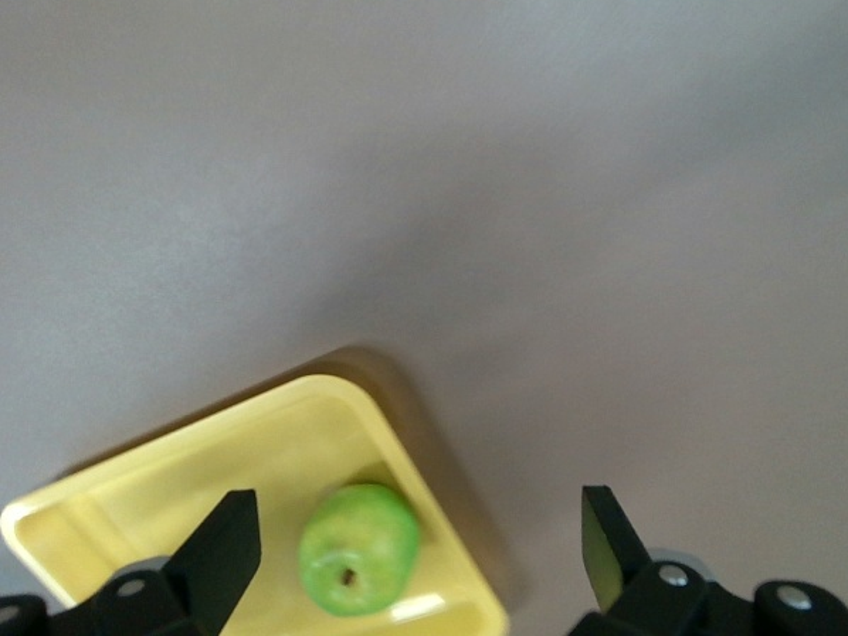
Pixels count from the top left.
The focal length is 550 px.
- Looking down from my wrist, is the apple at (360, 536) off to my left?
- yes
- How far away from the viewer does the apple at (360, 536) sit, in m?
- approximately 0.348 m
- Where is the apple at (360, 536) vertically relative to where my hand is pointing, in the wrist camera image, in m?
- down by 0.113 m
